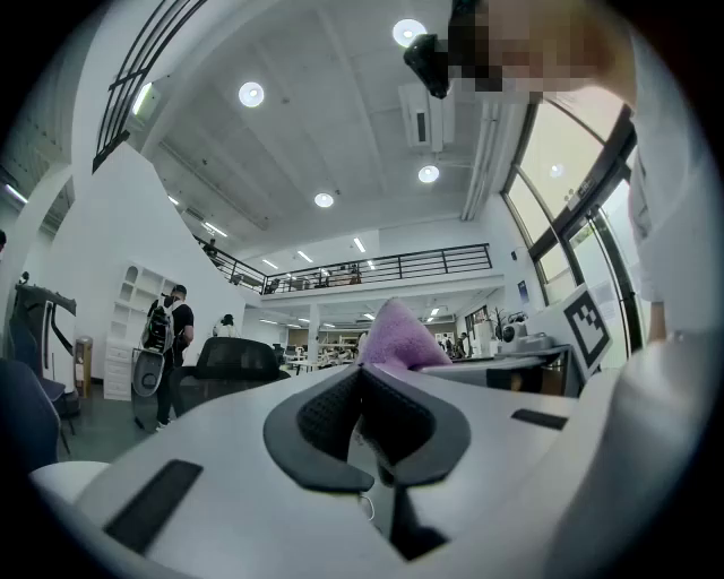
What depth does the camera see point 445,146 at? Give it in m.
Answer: 3.05 metres.
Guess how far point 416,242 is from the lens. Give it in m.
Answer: 4.54 metres.
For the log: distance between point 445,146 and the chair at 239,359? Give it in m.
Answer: 4.95 metres.
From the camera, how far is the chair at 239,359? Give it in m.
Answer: 0.52 metres.
